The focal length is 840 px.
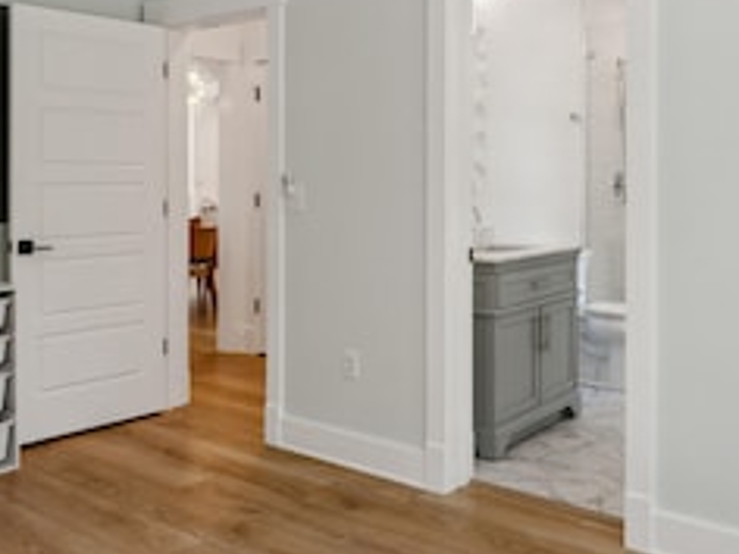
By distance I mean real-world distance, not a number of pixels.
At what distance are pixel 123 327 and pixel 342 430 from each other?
4.29 ft

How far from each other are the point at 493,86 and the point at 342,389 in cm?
216

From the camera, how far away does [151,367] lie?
4473mm

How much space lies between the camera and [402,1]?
337cm

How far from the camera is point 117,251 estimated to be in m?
4.22

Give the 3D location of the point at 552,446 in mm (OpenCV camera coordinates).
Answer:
(856, 758, 4036)

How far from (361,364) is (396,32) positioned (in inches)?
56.2

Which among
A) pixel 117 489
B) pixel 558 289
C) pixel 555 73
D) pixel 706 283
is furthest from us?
pixel 555 73

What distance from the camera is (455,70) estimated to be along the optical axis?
331 cm

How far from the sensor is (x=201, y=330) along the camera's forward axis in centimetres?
707

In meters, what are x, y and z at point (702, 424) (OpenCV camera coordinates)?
(1.07, 0.45, 2.78)

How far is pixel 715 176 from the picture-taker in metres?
2.65

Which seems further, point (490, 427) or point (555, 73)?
point (555, 73)

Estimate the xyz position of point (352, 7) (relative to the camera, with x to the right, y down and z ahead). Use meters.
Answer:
(-0.07, -1.19, 3.54)

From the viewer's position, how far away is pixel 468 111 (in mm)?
3403

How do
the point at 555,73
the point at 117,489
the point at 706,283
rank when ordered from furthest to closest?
the point at 555,73 > the point at 117,489 > the point at 706,283

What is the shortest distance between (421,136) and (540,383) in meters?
1.45

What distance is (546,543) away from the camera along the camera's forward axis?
118 inches

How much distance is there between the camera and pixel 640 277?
9.27ft

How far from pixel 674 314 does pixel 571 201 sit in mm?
2977

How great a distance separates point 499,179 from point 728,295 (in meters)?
2.39
